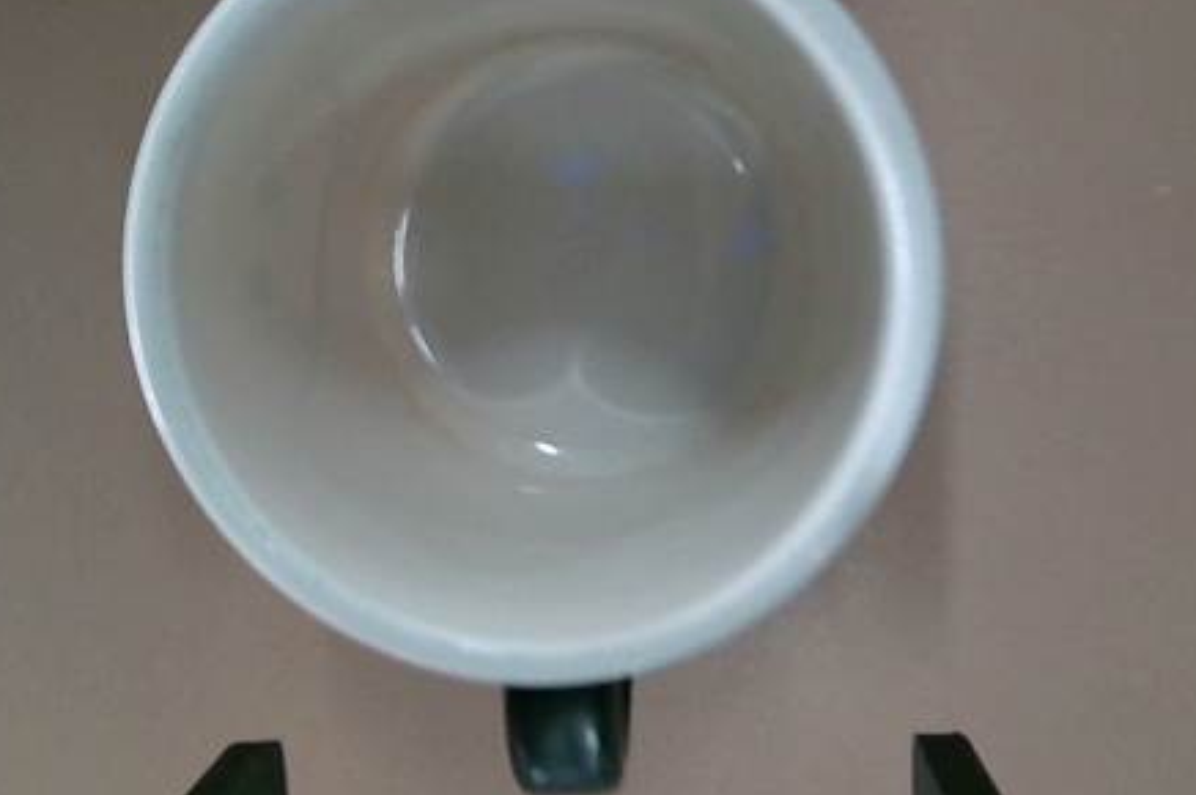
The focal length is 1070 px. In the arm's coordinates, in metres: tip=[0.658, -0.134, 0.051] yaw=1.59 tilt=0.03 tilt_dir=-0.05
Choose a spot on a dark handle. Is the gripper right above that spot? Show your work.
Dark handle: pixel (566, 730)
Spot straight below the gripper: (603, 752)
Offset right in the image ~ -0.005 m
Offset up in the image ~ 0.008 m
Image right, in the arm's axes = (cos(yaw), sin(yaw)) = (cos(1.59), sin(1.59)) = (-0.019, 1.000)
Image up, in the arm's axes = (-sin(yaw), cos(yaw)) = (-1.000, -0.019)
Move = offset right * image right + offset up * image up = -0.005 * (-0.019, 1.000) + 0.008 * (-1.000, -0.019) = (-0.008, -0.005) m
Target = tip + move = (0.658, -0.134) + (-0.008, -0.005) = (0.650, -0.139) m
Distance to move = sqrt((-0.008)**2 + (-0.005)**2) = 0.009 m
Lined up (within 0.02 m)? 0.009 < 0.02, so yes
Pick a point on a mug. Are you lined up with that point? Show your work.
Mug: pixel (536, 231)
Spot straight below the gripper: (603, 752)
Offset right in the image ~ -0.014 m
Offset up in the image ~ 0.079 m
Image right, in the arm's axes = (cos(yaw), sin(yaw)) = (cos(1.59), sin(1.59)) = (-0.019, 1.000)
Image up, in the arm's axes = (-sin(yaw), cos(yaw)) = (-1.000, -0.019)
Move = offset right * image right + offset up * image up = -0.014 * (-0.019, 1.000) + 0.079 * (-1.000, -0.019) = (-0.079, -0.016) m
Target = tip + move = (0.658, -0.134) + (-0.079, -0.016) = (0.579, -0.150) m
Distance to move = sqrt((-0.079)**2 + (-0.016)**2) = 0.081 m
Lined up (within 0.02 m)? 0.081 >= 0.02, so no
